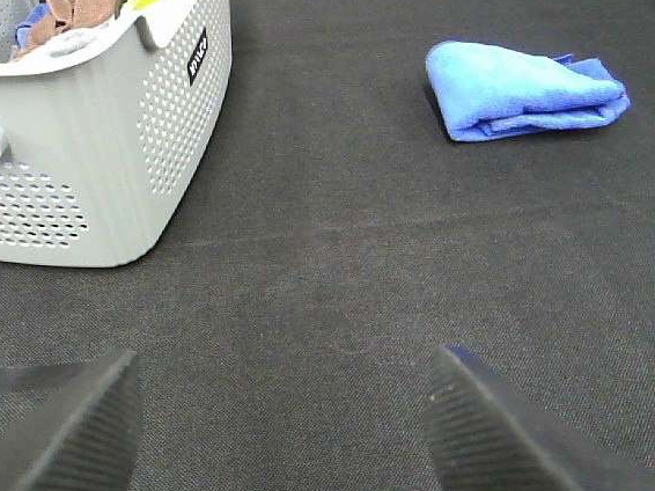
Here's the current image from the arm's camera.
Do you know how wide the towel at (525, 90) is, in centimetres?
approximately 7.4 cm

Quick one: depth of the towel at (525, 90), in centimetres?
approximately 50.9 cm

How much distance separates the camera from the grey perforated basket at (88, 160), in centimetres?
approximately 36.0 cm

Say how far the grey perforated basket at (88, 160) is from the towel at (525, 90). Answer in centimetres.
approximately 37.7 cm

